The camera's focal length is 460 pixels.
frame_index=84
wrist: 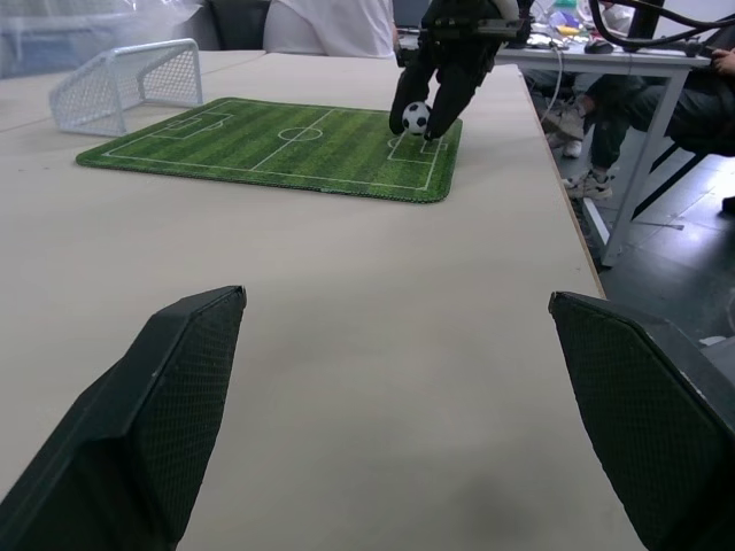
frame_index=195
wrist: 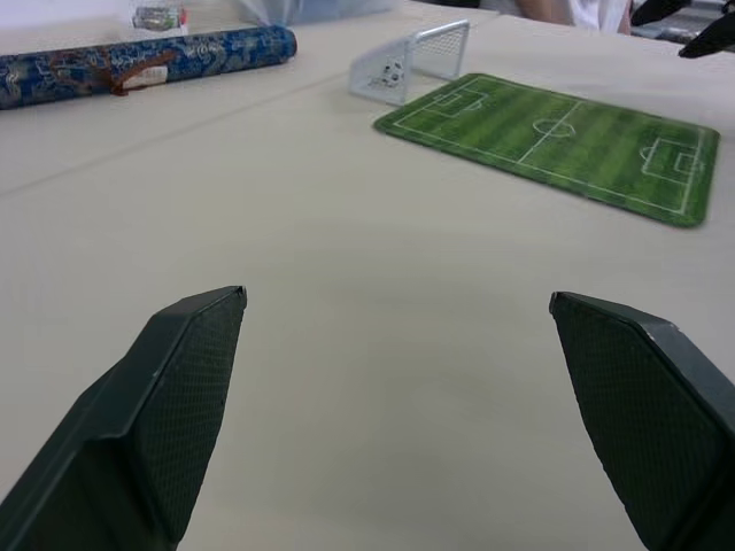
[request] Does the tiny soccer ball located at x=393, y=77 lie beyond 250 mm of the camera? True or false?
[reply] True
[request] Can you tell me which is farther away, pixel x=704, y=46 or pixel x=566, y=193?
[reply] pixel x=704, y=46
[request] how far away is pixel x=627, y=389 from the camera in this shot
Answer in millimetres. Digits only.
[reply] 73
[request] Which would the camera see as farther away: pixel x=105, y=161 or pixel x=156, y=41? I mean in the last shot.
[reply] pixel x=156, y=41
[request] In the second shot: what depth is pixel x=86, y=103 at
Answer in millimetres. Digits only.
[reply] 367
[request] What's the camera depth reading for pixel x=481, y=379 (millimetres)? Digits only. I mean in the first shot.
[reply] 135
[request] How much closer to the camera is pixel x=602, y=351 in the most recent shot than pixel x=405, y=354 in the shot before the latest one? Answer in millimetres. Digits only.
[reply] 64
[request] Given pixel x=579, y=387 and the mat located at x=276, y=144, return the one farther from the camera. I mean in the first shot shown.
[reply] mat located at x=276, y=144
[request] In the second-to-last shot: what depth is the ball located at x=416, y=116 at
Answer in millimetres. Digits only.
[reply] 319
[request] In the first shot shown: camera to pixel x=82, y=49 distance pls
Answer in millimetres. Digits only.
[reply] 556
